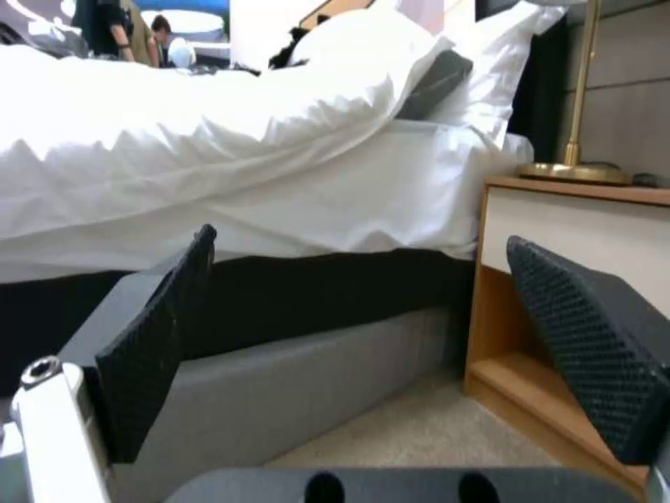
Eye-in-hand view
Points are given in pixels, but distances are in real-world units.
As the crow flies, the point at <633, 406> to the point at <209, 163> is 50.1 cm.
Depth-wise, the point at <552, 217> exceeds the point at <216, 86> by 19.7 cm.
In this image, the depth of the point at <628, 145> is roughly 83.3 cm.
The 3D distance between the point at <628, 145> and the point at <64, 113> comes to 114.4 cm.
Comparing how far the point at <252, 128> and the point at <633, 406> are from the camera, the nearer is the point at <633, 406>.
The distance between the lens and the point at <64, 113> is 41.4 cm.
From the point at <552, 217> to the point at <216, 86> it is 66.6 cm.
